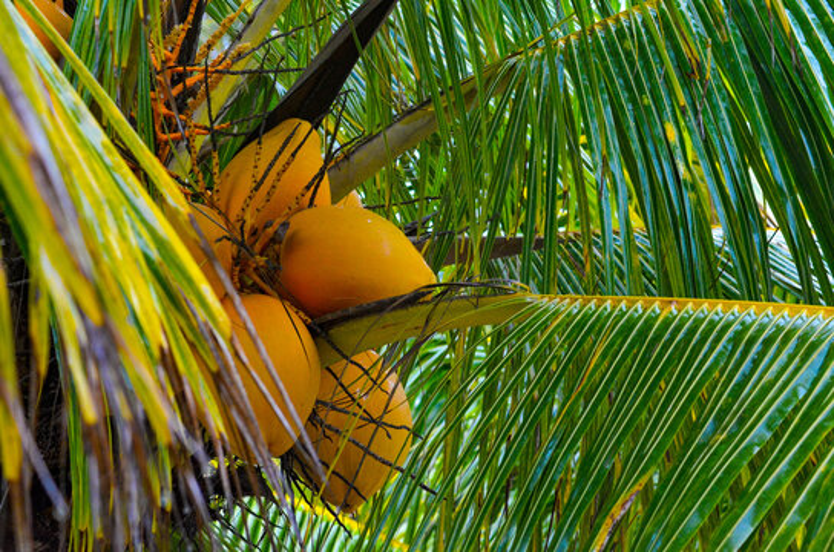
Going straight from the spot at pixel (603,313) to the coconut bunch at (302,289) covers 1.4 ft.
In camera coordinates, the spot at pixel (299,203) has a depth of 7.3 ft.
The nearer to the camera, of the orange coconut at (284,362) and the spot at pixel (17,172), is the spot at pixel (17,172).
